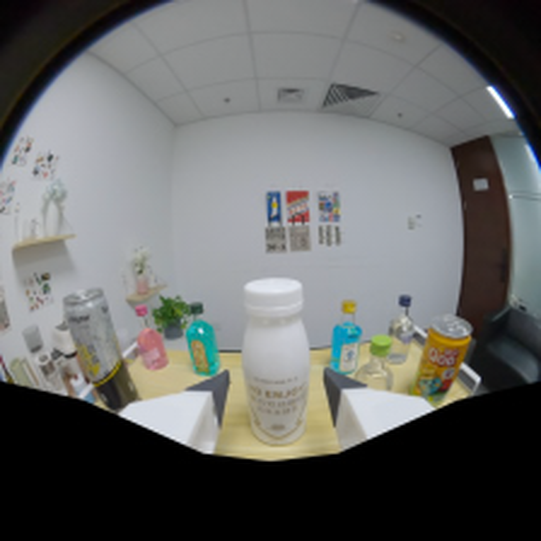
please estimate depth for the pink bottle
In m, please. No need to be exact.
0.25 m.
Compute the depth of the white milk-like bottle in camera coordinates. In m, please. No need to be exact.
0.13 m.
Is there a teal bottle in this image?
Yes.
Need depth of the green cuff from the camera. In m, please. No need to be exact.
I don't see any green cuff in this image.
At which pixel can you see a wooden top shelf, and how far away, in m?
<317, 433>, 0.15 m
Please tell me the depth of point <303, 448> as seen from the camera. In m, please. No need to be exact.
0.14 m.
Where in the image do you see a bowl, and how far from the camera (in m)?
I don't see a bowl.
